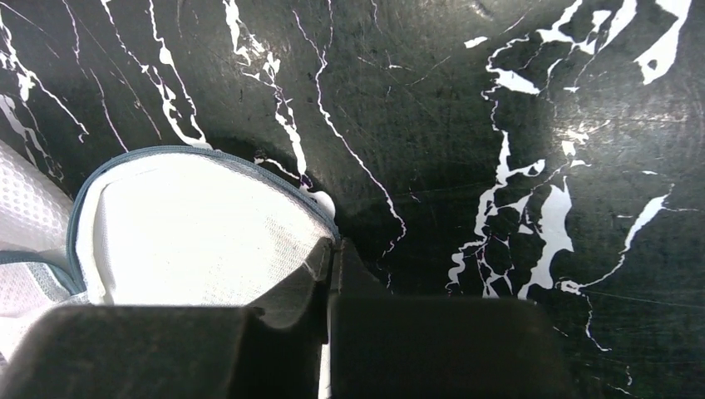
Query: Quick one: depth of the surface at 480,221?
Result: 126 mm
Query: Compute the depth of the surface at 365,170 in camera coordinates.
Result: 136 mm
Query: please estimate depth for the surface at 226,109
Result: 150 mm
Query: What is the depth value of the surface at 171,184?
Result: 160 mm
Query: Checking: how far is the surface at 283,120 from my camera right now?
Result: 141 mm
